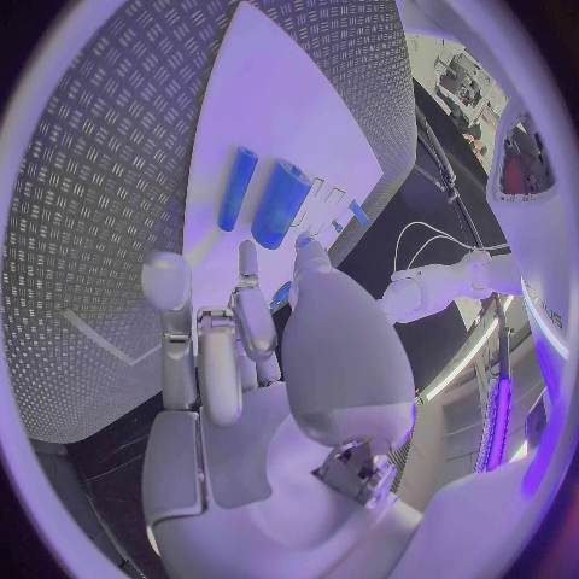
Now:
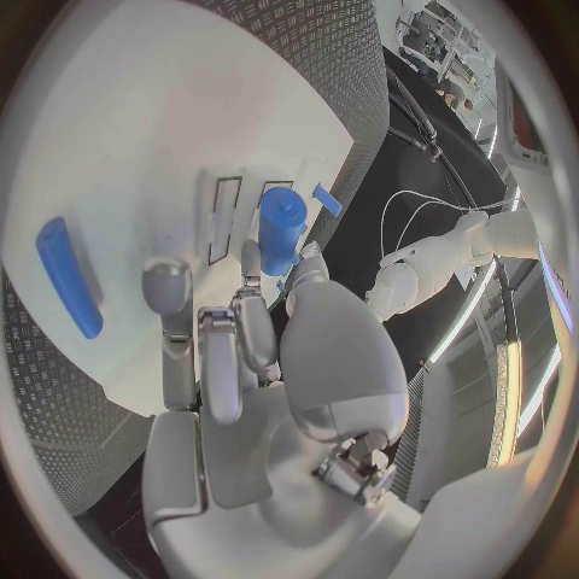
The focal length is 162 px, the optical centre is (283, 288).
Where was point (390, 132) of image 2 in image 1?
[414, 169]
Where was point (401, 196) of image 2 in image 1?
[416, 226]
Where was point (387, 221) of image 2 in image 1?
[402, 245]
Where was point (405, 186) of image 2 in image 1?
[421, 218]
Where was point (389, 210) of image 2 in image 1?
[404, 236]
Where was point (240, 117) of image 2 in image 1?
[329, 147]
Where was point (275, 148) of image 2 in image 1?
[337, 169]
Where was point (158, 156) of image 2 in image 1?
[294, 151]
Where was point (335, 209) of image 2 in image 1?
[364, 220]
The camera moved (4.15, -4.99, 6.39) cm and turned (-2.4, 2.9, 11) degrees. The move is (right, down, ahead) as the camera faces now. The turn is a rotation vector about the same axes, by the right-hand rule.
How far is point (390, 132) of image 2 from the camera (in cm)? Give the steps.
Match in image 1: (414, 169)
Lens distortion: too large to triangulate
Depth by eye: about 42.3 cm
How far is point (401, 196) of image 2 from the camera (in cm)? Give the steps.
Match in image 1: (416, 226)
Lens distortion: too large to triangulate
Depth by eye: about 51.1 cm
